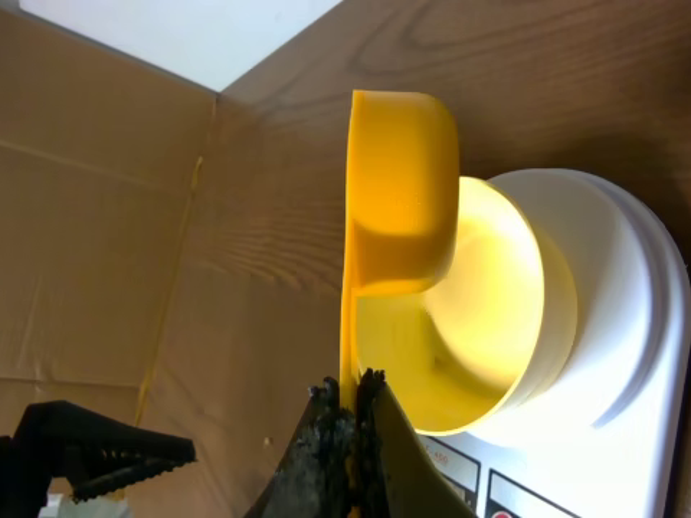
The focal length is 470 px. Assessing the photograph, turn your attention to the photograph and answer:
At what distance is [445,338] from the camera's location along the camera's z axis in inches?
10.30

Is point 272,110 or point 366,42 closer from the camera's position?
point 366,42

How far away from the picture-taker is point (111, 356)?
865 millimetres

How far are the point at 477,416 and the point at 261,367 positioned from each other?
0.371m

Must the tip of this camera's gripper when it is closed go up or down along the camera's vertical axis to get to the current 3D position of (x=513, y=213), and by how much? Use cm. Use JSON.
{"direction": "up", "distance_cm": 5.3}

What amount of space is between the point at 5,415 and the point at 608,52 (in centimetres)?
97.2

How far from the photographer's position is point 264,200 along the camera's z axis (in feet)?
2.054

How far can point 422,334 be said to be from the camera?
270mm

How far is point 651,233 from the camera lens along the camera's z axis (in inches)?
7.86

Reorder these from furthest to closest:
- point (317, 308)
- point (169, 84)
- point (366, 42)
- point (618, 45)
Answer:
point (169, 84)
point (366, 42)
point (317, 308)
point (618, 45)

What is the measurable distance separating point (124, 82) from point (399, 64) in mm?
627

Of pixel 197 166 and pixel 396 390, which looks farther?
pixel 197 166

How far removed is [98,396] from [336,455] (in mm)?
933

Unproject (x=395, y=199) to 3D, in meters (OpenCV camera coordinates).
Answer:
(0.010, -0.013, 0.098)

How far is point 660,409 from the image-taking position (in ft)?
0.614

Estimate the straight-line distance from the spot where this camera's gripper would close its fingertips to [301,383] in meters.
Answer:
0.366

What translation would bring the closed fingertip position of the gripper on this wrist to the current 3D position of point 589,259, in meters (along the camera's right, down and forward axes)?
(0.108, -0.034, 0.110)

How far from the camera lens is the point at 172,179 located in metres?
0.901

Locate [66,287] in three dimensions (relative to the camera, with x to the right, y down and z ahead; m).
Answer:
(-0.493, 0.050, 0.815)

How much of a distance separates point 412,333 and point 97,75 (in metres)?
0.815

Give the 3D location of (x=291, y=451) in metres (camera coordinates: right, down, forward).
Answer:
(-0.009, 0.030, 0.074)

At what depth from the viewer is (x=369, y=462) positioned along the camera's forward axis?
2.74 inches

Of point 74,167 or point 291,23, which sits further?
point 74,167

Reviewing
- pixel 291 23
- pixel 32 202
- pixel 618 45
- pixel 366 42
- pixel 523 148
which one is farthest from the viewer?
pixel 32 202

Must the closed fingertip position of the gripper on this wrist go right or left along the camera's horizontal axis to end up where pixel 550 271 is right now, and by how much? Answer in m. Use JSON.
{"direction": "right", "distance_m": 0.082}

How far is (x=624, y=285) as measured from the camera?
0.192 metres

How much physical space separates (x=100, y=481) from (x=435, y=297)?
0.212 meters
